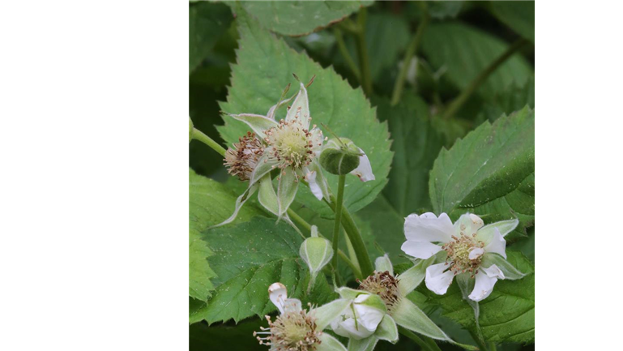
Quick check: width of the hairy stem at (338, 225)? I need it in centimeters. I'd estimate 0.2 centimeters.
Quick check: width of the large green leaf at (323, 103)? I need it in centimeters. I'd estimate 4.7 centimeters.
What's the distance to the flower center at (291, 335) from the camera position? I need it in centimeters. The flower center at (291, 335) sits about 32.9 centimeters away.
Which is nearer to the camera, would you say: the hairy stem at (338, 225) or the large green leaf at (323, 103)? The hairy stem is in front.
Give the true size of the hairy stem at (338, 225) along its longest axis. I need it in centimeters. Roughly 3.3 centimeters.
